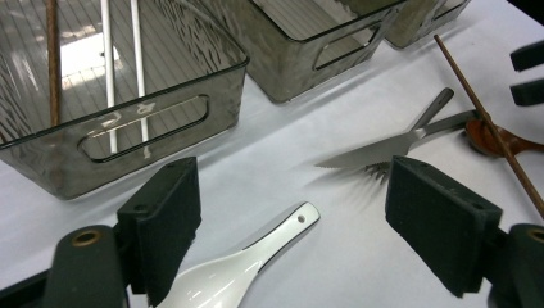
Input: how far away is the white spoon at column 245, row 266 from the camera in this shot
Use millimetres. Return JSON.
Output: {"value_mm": 194}
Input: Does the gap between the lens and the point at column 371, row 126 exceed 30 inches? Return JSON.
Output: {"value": false}
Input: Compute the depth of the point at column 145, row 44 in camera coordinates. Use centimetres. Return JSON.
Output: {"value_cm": 27.8}
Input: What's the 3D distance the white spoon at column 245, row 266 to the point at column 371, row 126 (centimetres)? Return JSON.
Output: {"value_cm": 18.1}
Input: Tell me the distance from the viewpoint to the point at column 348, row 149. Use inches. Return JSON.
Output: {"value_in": 10.3}
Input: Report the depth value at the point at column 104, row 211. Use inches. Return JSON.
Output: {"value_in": 7.9}
